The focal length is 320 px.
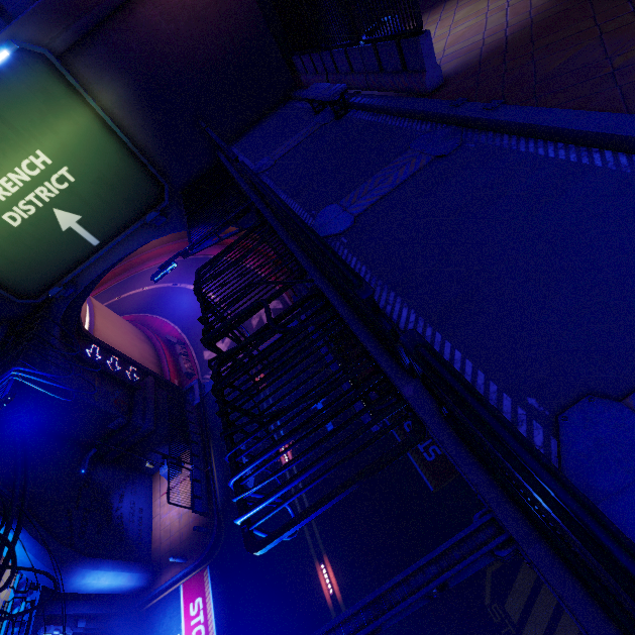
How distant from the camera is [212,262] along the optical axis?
7.92m

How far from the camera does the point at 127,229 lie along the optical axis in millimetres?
12951

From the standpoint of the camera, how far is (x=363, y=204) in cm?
560

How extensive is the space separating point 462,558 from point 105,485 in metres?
22.7

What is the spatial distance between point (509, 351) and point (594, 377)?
614 mm

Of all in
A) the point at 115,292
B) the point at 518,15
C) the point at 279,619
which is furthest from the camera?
the point at 115,292

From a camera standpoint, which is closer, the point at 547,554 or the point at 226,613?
the point at 547,554

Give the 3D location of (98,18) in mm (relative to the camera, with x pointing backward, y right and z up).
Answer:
(-10014, -6766, 9233)

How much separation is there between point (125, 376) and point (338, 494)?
886 inches

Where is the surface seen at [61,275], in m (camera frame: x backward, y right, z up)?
(-13.09, -10.37, 1.71)

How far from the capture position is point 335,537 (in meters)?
14.7

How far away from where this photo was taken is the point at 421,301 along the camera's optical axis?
149 inches

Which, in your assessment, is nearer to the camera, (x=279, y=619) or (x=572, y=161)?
(x=572, y=161)

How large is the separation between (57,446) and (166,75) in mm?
19118

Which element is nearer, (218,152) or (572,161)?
(572,161)

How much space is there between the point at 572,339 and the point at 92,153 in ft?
47.6

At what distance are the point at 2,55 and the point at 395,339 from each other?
1359 cm

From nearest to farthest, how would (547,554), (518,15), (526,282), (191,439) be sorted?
(547,554)
(526,282)
(518,15)
(191,439)

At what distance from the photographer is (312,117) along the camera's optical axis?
1011 centimetres

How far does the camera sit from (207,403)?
24.2 meters

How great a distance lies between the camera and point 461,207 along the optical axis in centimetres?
442

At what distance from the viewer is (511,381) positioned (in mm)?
2806

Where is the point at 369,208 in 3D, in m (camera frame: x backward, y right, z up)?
(-5.49, 0.89, 1.85)
